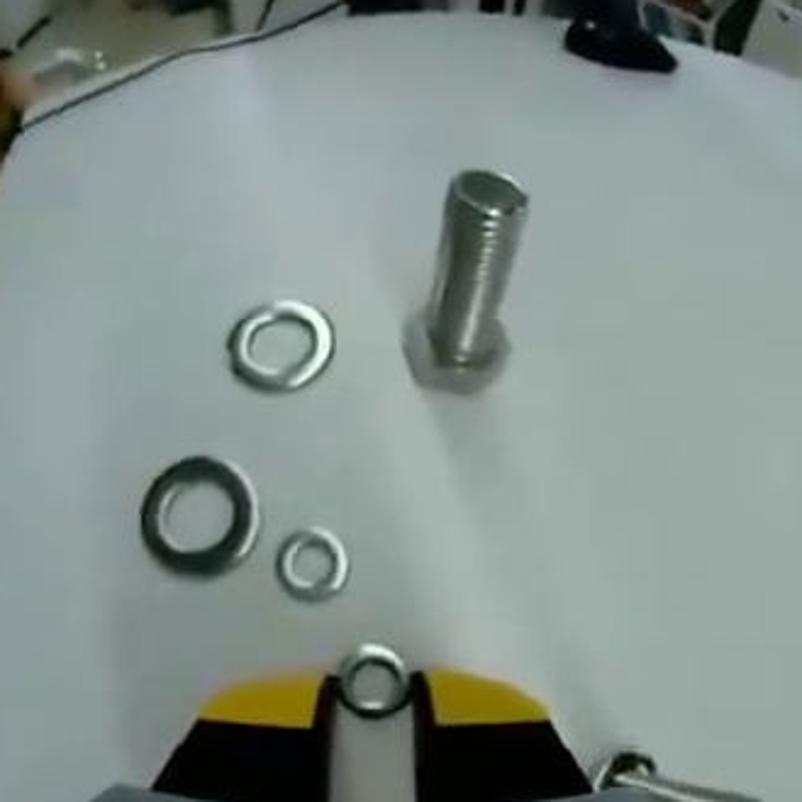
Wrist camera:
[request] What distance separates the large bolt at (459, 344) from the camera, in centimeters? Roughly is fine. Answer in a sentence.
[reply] Measured from the camera, the large bolt at (459, 344) is 14 cm away.
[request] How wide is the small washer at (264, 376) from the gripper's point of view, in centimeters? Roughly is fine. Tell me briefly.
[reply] The small washer at (264, 376) has a width of 3 cm.
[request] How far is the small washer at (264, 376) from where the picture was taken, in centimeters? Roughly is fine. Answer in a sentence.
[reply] In camera coordinates, the small washer at (264, 376) has a depth of 16 cm.
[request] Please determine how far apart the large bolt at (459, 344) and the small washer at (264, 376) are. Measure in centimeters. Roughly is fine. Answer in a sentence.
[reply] The segment joining the large bolt at (459, 344) and the small washer at (264, 376) has a length of 6 cm.
